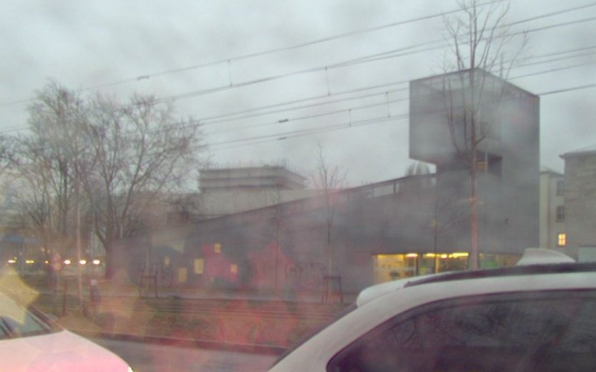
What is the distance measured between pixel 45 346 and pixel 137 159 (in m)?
69.8

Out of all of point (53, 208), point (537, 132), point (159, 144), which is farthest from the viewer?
point (159, 144)

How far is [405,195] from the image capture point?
45901 mm

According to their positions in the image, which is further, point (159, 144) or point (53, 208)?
point (159, 144)

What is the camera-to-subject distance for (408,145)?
46036 mm

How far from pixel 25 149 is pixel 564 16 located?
65.8 m

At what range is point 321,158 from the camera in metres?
26.1

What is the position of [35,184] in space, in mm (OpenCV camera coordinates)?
(-26742, -132, 71543)

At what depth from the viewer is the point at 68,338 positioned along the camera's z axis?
16.9 ft

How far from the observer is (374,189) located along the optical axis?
47.7 meters

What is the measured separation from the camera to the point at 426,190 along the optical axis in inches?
1767

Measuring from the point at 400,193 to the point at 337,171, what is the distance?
824 inches

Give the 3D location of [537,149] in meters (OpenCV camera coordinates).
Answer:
(16.45, -2.36, 50.13)

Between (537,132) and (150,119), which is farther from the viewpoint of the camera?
(150,119)

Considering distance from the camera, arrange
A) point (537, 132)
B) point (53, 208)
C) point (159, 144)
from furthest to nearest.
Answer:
1. point (159, 144)
2. point (53, 208)
3. point (537, 132)

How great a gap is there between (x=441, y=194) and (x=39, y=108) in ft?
152

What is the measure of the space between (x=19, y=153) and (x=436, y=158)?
40.3 metres

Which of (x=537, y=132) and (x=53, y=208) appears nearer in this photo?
(x=537, y=132)

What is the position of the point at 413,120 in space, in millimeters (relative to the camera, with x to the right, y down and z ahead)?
(7322, -3985, 46191)

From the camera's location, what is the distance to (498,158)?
45338 millimetres

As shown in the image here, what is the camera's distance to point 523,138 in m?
48.4

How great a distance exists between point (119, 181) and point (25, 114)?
13.4 m

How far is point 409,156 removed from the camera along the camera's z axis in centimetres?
4597
